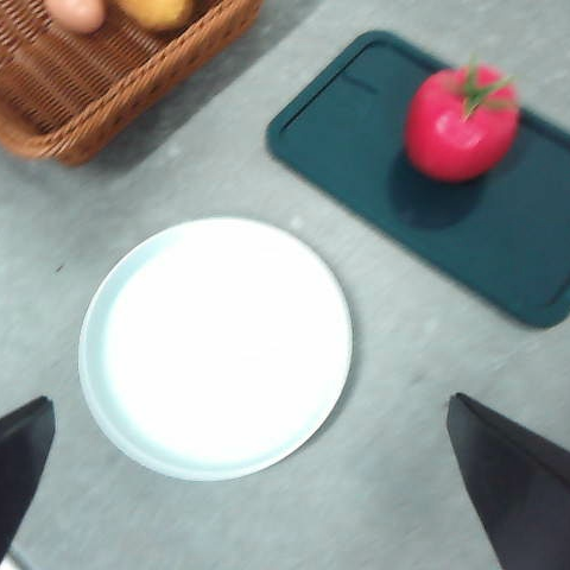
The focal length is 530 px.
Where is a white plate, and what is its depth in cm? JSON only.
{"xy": [215, 337], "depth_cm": 38.6}
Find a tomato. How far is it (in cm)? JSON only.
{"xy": [461, 127], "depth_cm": 36.2}
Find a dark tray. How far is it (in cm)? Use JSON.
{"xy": [527, 234], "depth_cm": 39.6}
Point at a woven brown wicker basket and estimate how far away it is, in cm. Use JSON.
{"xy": [52, 92], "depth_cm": 47.6}
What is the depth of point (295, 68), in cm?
47.7
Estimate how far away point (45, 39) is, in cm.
49.8
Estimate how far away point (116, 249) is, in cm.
42.3
